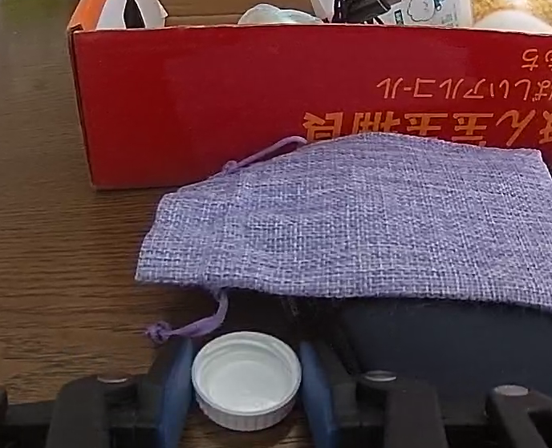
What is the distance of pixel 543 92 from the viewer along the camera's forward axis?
24.1cm

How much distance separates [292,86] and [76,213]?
101mm

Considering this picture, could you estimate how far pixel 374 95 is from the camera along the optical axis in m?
0.232

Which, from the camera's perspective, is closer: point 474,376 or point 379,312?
point 474,376

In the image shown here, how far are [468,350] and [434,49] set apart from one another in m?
0.129

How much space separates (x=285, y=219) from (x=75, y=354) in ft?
0.254

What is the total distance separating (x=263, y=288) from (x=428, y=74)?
0.393ft

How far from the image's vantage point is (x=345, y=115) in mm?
236

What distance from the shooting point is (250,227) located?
0.183 metres

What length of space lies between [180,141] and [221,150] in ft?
0.055

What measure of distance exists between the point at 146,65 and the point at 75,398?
0.150 meters

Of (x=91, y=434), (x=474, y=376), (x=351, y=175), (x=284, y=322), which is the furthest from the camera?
(x=351, y=175)

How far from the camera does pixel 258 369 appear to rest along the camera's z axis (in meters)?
0.159

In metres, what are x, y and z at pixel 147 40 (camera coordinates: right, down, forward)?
(-0.046, -0.066, 0.205)

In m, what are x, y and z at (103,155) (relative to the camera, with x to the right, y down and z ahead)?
(-0.069, -0.028, 0.234)

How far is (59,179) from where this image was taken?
0.255m

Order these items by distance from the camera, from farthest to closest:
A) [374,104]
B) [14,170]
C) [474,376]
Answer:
[14,170]
[374,104]
[474,376]

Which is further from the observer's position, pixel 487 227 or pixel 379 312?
pixel 487 227

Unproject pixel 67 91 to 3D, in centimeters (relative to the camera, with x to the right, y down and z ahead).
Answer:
(-12.2, -7.8, 33.2)

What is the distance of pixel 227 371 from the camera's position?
0.521 feet

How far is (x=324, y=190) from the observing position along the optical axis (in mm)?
196

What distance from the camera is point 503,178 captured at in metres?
0.203

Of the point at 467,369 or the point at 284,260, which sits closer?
the point at 467,369
